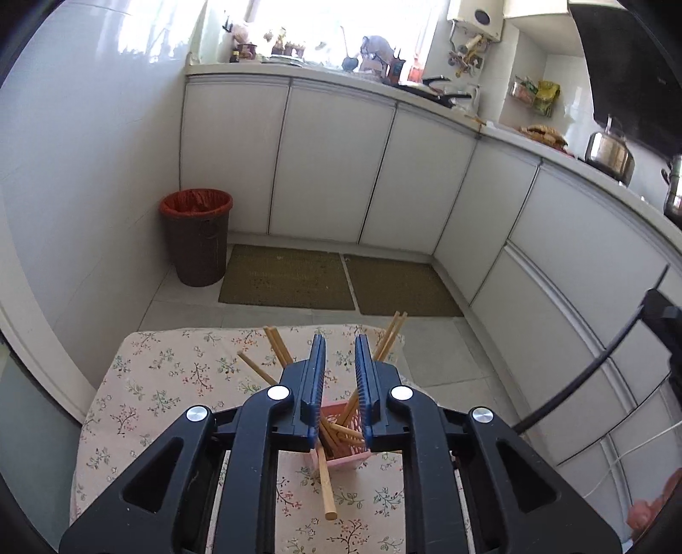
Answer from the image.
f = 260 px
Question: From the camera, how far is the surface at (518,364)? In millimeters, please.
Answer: Roughly 696 millimeters from the viewpoint.

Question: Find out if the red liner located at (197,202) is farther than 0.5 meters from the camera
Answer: Yes

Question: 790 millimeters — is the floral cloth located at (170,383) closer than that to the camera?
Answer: Yes

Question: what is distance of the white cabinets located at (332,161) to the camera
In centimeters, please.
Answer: The camera is 93.4 centimeters from the white cabinets located at (332,161).

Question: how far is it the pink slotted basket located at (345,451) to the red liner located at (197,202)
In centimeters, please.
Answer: Roughly 93.9 centimeters.

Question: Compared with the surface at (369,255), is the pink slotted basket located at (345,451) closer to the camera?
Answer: Yes

